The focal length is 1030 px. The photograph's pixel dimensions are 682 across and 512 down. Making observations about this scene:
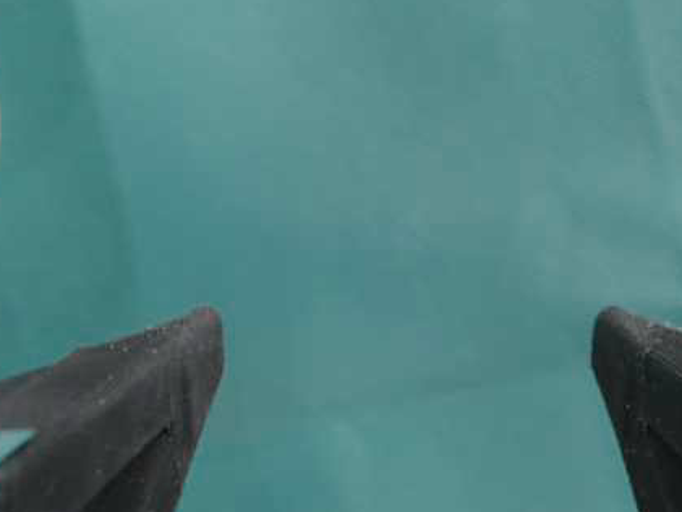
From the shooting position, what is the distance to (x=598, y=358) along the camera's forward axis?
0.160m

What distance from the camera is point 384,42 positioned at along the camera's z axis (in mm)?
259

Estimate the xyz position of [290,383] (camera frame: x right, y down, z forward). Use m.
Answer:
(-0.013, 0.032, 0.257)

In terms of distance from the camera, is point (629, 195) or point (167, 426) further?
point (629, 195)

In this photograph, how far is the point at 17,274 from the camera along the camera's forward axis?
26.6cm

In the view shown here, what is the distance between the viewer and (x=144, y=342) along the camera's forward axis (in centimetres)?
14.2

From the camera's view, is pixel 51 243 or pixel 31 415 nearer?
pixel 31 415

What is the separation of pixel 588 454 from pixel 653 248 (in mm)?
53

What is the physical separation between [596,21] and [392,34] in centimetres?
5.0

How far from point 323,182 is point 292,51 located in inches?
1.34

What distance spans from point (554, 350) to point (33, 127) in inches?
5.65

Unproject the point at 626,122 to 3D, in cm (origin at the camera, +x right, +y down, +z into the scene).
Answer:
(7.0, -3.3, 25.1)

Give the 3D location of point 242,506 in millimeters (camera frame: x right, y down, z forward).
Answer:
(-25, 63, 257)

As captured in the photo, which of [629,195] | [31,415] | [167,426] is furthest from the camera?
[629,195]

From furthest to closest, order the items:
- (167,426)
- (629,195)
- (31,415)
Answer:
1. (629,195)
2. (167,426)
3. (31,415)

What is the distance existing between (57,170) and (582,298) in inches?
5.35

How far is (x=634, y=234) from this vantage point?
24.9 cm

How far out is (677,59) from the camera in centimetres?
25.0

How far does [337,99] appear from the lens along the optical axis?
0.259 metres

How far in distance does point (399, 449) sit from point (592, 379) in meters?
0.050

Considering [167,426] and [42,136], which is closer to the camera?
[167,426]

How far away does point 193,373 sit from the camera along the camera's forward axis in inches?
5.96

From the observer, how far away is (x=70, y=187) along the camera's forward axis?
266 mm
